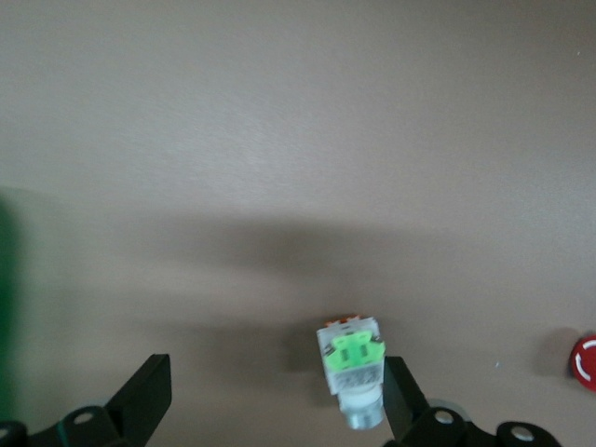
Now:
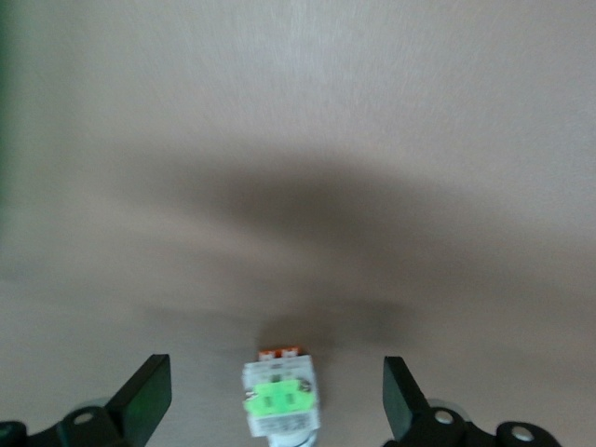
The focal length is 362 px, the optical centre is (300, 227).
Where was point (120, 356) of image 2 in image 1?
out of view
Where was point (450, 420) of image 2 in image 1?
on the gripper
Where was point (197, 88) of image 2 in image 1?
hidden
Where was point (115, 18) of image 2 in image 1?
[91, 380]
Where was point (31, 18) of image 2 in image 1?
[35, 391]
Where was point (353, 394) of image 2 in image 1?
out of view
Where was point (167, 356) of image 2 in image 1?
on the gripper
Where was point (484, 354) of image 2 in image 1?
out of view
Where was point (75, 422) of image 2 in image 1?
on the gripper
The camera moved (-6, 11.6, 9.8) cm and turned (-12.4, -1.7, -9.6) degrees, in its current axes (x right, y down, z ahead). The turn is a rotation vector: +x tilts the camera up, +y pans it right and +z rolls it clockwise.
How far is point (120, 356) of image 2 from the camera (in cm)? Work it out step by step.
Match in image 1: out of view, so can't triangulate
Depth by eye ~ 21.9 cm
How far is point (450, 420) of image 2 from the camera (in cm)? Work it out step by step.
Match in image 1: it moves with the camera, so can't triangulate
Depth by eye ~ 10.2 cm
